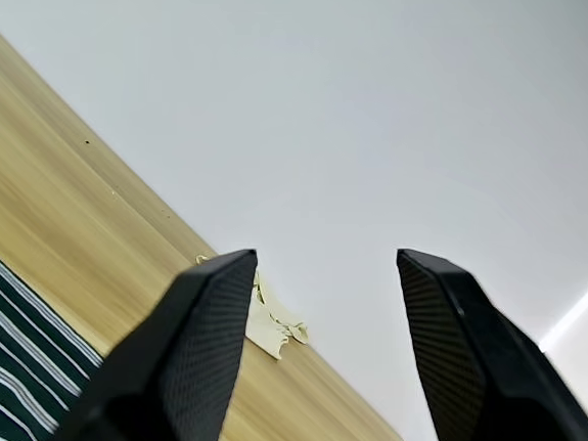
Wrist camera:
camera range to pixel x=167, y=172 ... 59.5 cm
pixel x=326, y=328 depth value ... 67.2 cm
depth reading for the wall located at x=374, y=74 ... 60.5 cm
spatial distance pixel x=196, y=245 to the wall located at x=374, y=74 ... 46.9 cm
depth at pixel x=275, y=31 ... 57.3 cm
